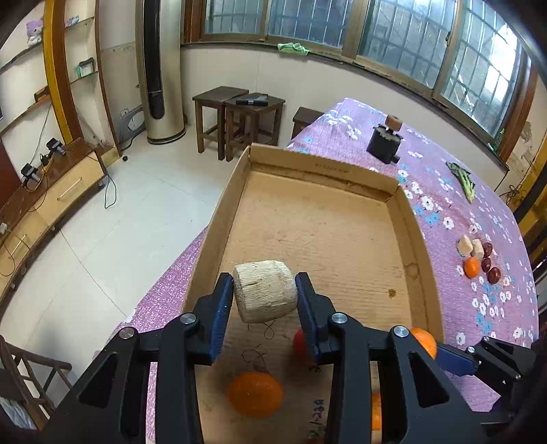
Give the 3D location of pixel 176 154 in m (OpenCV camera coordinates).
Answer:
(-0.694, -0.559, 1.532)

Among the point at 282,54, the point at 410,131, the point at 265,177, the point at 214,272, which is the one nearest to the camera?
the point at 214,272

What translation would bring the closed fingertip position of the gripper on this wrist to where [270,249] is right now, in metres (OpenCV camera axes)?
(0.007, -0.012, 0.059)

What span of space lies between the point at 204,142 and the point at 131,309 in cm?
139.1

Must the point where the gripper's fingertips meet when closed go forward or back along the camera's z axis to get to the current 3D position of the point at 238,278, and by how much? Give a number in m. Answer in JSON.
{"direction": "back", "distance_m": 0.023}

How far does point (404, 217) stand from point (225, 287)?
0.733ft

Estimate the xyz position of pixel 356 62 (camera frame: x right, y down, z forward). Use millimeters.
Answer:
(590, -1018, 940)

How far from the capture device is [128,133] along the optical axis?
5.109 ft

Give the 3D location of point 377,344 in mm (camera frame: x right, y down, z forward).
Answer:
(45, 47, 63)

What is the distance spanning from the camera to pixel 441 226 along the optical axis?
26.2 centimetres

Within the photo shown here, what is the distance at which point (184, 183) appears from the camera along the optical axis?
1.333 m

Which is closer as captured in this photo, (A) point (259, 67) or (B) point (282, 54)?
(B) point (282, 54)

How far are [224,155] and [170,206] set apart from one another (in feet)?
1.899

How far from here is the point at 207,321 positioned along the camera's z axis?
0.078 meters

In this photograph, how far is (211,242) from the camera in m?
0.157

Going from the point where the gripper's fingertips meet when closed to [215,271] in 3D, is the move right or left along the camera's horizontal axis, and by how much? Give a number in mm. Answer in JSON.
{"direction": "left", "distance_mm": 38}

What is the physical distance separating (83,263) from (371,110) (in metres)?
1.552

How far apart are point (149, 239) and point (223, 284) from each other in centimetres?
111.2

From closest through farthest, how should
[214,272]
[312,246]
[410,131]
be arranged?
[214,272] → [312,246] → [410,131]

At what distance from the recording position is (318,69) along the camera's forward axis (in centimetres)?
104.6

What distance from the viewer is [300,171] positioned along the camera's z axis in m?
0.249

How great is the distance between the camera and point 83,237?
0.964 meters

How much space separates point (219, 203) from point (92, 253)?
1.226 meters

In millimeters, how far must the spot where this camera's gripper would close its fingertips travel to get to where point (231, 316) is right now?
46

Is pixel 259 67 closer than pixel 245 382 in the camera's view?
No

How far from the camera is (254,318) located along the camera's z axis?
0.103m

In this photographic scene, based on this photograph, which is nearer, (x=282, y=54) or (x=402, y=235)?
(x=402, y=235)
